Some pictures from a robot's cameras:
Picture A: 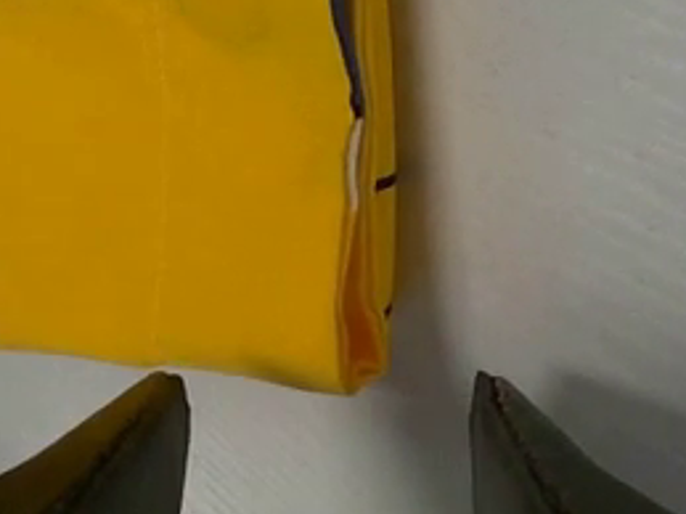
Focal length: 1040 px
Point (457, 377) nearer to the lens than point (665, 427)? No.
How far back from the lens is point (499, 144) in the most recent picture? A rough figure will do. 15 centimeters.
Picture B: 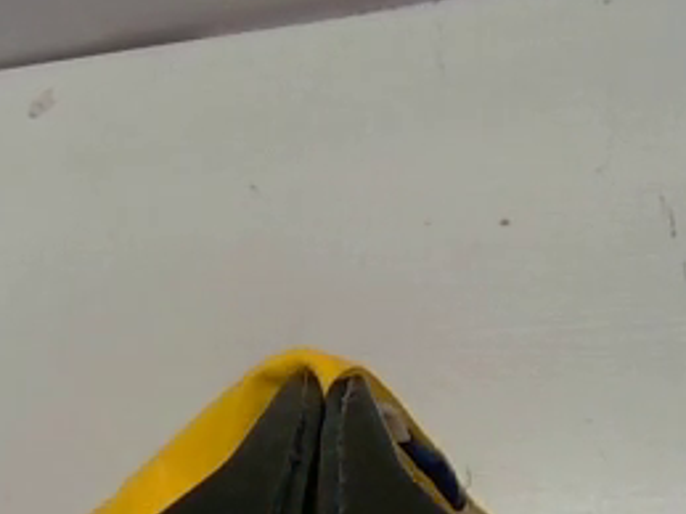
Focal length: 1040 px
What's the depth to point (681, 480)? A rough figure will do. 58 centimeters.
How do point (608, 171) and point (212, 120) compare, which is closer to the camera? Point (608, 171).
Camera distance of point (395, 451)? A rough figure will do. 11 centimeters.
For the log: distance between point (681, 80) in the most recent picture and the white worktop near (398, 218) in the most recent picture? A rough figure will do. 22 centimeters.
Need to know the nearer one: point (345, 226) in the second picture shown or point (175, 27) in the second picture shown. Point (345, 226) in the second picture shown.
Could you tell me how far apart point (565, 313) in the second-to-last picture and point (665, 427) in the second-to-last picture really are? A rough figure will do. 2 centimeters.
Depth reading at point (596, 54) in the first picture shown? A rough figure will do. 14 centimeters.
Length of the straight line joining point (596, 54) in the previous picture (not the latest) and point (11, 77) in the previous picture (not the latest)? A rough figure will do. 11 centimeters.
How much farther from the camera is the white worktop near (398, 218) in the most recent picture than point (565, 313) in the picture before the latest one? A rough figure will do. 59 centimeters.
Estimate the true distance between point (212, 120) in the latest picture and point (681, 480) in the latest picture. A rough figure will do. 48 centimeters.
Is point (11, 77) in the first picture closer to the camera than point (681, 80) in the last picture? Yes.
